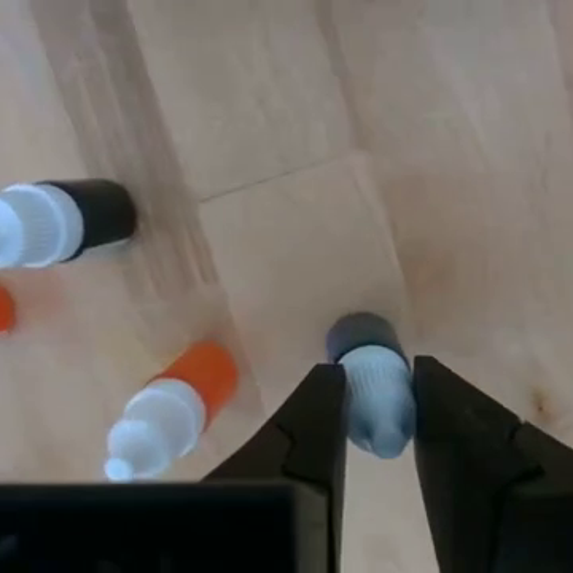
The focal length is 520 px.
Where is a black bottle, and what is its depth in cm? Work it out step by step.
Position in the image: (38, 223)
Opposite edges: (36, 183), (40, 266)
Apparent span = √((40 - 36)² + (266 - 183)²) = 83 px
Actual span ≈ 1.7 cm
Distance from the camera = focal length × actual span / apparent span = 520 × 1.7 / 83 = 10.7 cm
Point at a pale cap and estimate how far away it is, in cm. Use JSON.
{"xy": [371, 382], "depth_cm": 10.0}
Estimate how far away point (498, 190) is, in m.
0.122
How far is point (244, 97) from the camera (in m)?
0.125
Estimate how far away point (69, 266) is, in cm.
14.1
